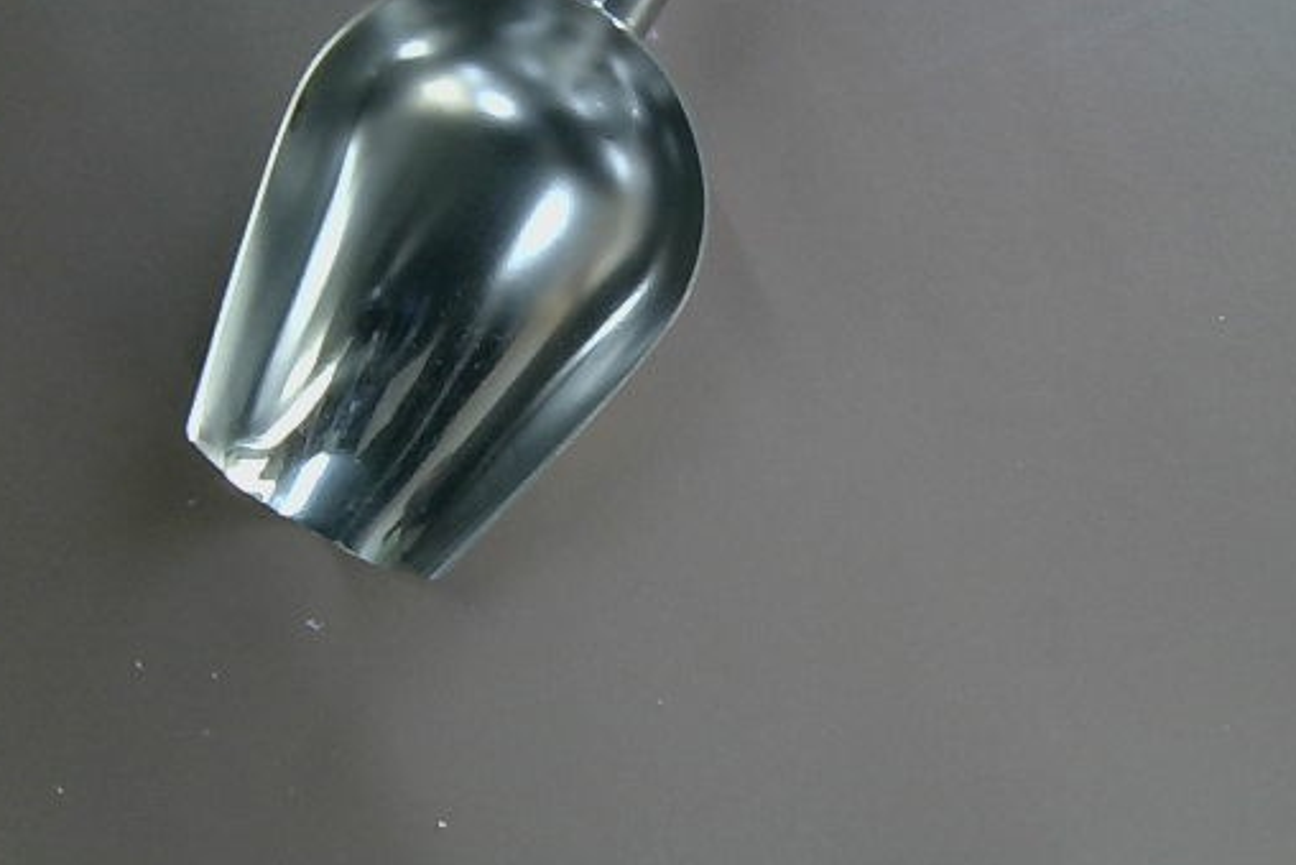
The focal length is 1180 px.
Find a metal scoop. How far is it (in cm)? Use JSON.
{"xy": [447, 361], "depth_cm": 28.0}
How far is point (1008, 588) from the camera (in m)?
0.326
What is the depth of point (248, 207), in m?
0.296
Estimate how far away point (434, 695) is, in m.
0.308
